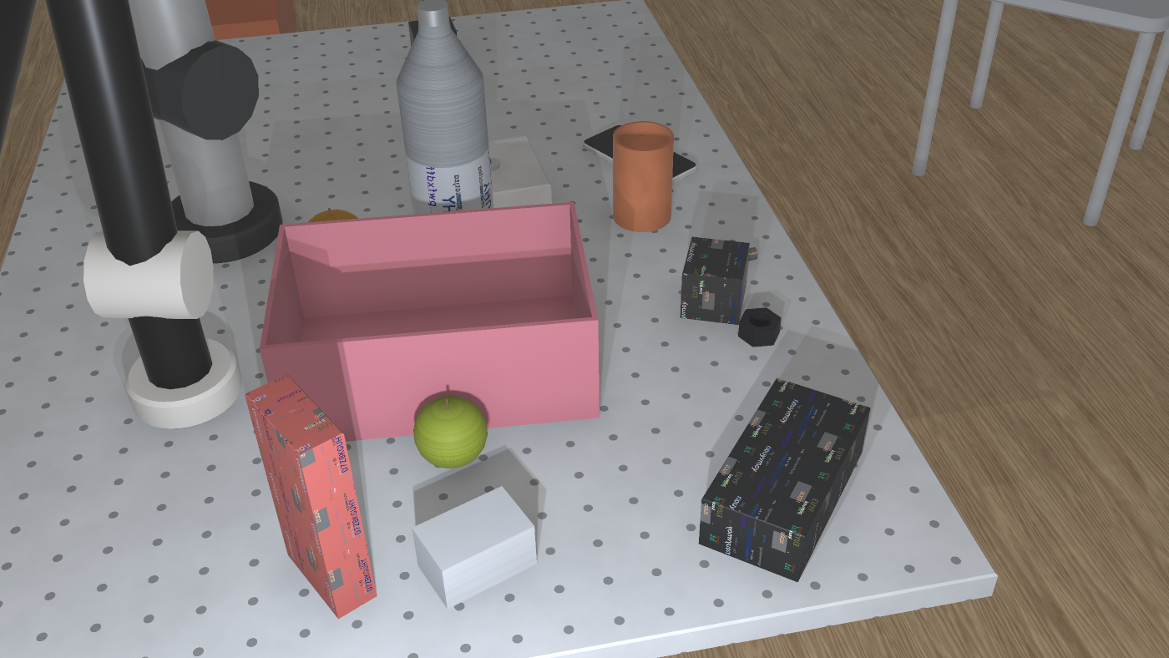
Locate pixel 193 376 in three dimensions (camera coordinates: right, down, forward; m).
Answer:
(-0.374, 0.045, 1.100)

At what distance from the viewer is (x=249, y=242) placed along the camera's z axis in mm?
1319

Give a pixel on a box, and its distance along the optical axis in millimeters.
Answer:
[714,280], 1188 millimeters

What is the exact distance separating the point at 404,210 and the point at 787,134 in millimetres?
1560

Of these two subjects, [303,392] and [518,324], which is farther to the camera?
[518,324]

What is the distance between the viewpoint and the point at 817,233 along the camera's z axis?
2.425 meters

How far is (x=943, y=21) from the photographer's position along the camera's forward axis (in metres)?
2.373

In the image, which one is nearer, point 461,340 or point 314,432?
point 314,432

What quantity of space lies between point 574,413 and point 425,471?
0.153 meters

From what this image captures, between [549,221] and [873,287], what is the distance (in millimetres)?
1237

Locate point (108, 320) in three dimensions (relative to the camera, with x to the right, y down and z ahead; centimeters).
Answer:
(-51.4, -0.9, 124.2)

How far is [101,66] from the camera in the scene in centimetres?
92.3

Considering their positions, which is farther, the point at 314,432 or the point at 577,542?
the point at 577,542

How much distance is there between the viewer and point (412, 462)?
1.066 meters

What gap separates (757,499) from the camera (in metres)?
0.945

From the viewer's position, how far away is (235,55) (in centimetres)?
122.0

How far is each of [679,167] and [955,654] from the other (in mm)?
783

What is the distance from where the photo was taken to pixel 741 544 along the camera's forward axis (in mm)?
956
